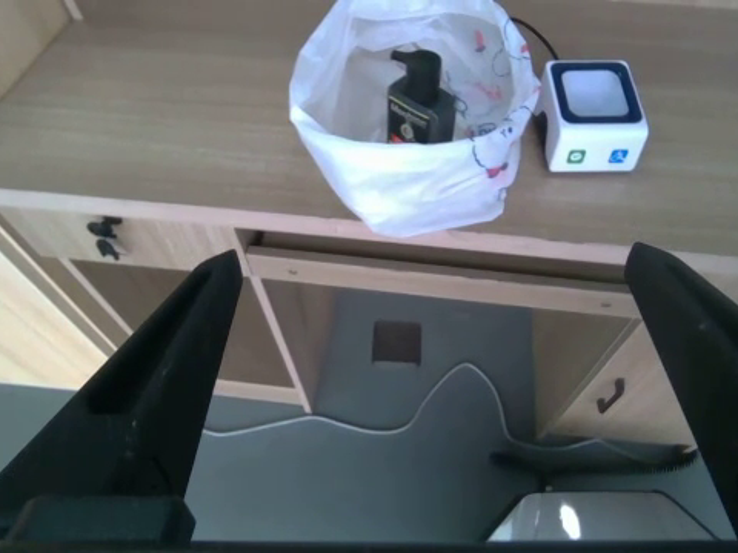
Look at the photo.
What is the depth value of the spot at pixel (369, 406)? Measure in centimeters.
113.1 cm
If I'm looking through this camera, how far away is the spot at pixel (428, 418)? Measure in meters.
1.110 m
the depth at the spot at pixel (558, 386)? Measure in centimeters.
94.3 cm
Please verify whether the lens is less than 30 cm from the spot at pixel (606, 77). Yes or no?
no
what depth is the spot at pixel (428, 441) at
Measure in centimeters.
108.2 cm
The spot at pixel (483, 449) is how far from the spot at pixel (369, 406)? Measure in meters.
0.260 m
